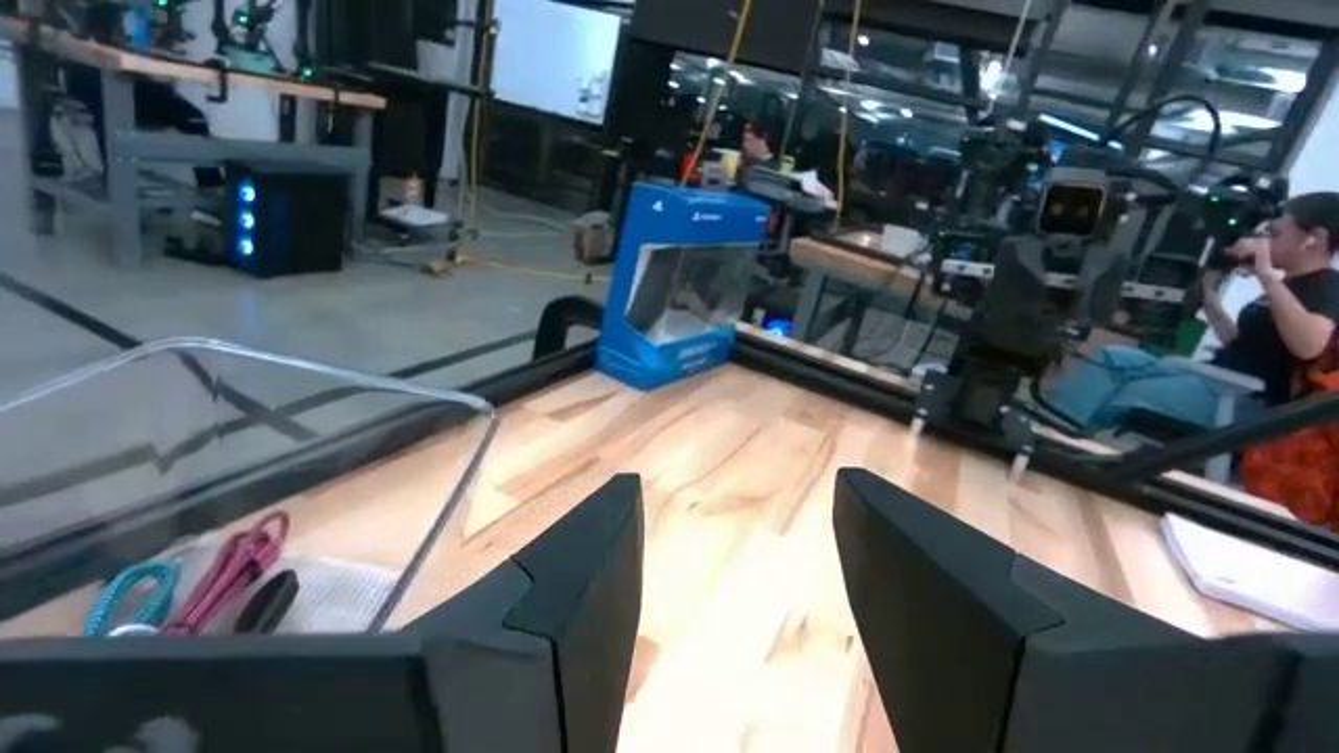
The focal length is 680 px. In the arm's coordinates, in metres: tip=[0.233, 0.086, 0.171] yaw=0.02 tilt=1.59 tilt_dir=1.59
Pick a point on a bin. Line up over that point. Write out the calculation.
Bin: pixel (250, 461)
Where the gripper would land: below the picture
Offset right in the picture ~ -0.211 m
Offset up in the picture ~ 0.240 m
Picture right, in the arm's axes = (cos(yaw), sin(yaw)) = (cos(0.02), sin(0.02)) = (1.000, 0.020)
Picture up, in the arm's axes = (-sin(yaw), cos(yaw)) = (-0.020, 1.000)
Move = offset right * picture right + offset up * picture up = -0.211 * (1.000, 0.020) + 0.240 * (-0.020, 1.000) = (-0.216, 0.236) m
Goal = tip + move = (0.233, 0.086) + (-0.216, 0.236) = (0.017, 0.322) m
Length of the move = sqrt((-0.216)**2 + 0.236**2) = 0.320 m
Lined up before the move (within 0.02 m)? 0.320 >= 0.02, so no
